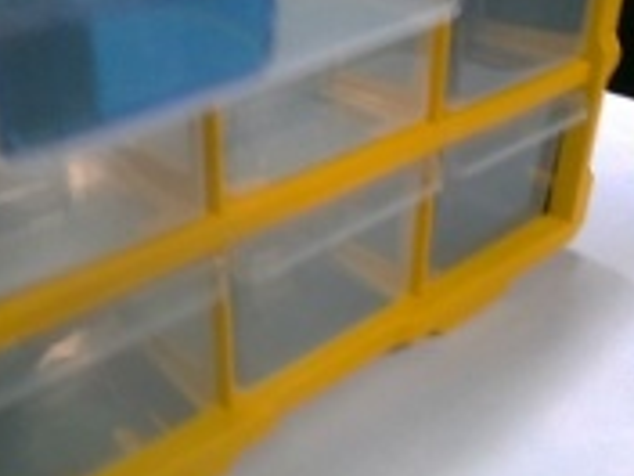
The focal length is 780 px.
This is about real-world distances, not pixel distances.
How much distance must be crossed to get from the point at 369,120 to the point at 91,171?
128 mm

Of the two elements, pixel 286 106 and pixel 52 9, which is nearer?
pixel 52 9

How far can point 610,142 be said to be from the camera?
61.9 centimetres

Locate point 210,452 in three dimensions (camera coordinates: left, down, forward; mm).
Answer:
(45, 88, 323)

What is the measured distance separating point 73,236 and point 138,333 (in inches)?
1.63

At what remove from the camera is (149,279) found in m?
0.267

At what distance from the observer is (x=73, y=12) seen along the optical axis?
0.122m

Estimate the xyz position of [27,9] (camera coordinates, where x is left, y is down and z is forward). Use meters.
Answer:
(0.046, -0.037, 0.118)

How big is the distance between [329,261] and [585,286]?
0.181m

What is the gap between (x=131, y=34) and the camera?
0.128m

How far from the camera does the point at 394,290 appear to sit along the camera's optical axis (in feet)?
1.301

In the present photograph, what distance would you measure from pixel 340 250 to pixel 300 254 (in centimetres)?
4.8

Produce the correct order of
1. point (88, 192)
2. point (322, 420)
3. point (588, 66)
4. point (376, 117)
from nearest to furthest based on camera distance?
point (88, 192)
point (376, 117)
point (322, 420)
point (588, 66)

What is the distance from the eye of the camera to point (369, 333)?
15.14 inches

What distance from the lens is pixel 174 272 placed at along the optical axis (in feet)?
0.903

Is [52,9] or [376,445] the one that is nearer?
[52,9]

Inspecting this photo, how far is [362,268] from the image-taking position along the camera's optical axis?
37.1 centimetres

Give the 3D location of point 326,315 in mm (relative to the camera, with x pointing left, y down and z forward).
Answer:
(-3, 35, 366)

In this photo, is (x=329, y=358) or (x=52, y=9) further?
(x=329, y=358)

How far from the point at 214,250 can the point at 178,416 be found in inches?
3.16

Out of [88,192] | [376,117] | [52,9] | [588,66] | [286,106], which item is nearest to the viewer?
[52,9]

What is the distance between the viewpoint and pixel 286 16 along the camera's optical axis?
0.147 metres

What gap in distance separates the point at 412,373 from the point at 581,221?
15.7 cm
